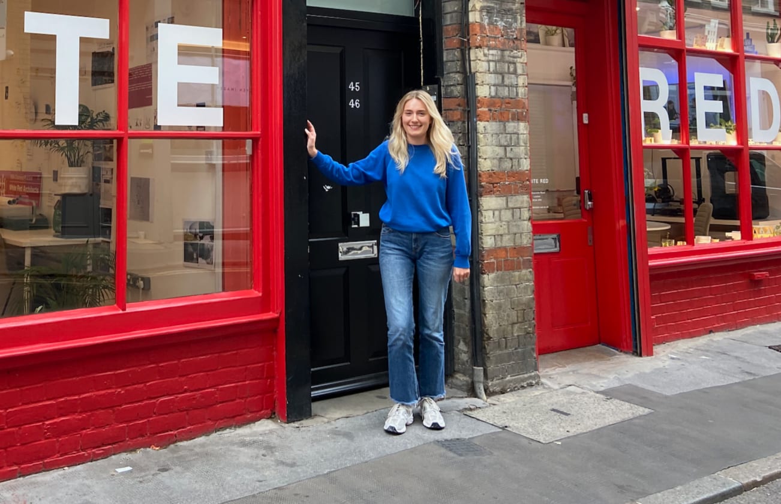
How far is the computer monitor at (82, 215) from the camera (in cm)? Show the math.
Opposite edges: (79, 193), (79, 237)
Real size: about 24.9 cm
Size in pixels = 237 - 193 = 44 px
Focal length: about 700 px
Depth = focal length * real size / size in pixels = 700 * 24.9 / 44 = 396.1 cm
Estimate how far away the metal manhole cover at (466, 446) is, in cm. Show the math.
Opposite edges: (437, 441), (489, 453)
Real size: about 30.7 cm
Size in pixels = sqrt((489 - 437)^2 + (453 - 441)^2) = 53 px
Depth = focal length * real size / size in pixels = 700 * 30.7 / 53 = 405.5 cm
